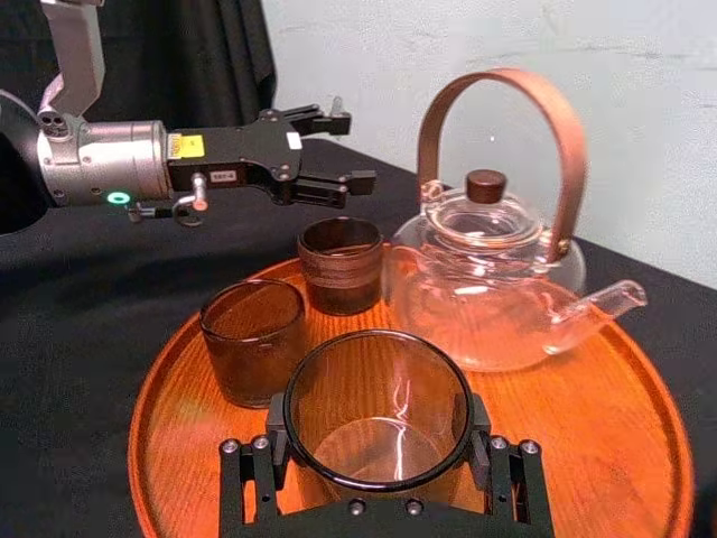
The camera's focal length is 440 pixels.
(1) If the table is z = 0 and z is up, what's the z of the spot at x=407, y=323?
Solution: Its height is 3.2 cm.
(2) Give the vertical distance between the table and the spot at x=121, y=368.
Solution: Its height is 0.0 cm.
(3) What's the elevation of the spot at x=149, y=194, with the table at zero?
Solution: Its height is 11.5 cm.
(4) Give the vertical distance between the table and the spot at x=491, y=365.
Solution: It's 1.8 cm up.
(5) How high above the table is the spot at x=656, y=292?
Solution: It's 0.0 cm up.
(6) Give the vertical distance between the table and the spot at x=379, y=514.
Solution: Its height is 12.2 cm.
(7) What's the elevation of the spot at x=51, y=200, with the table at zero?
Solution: It's 12.0 cm up.
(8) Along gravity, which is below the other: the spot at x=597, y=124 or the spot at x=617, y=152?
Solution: The spot at x=617, y=152 is lower.
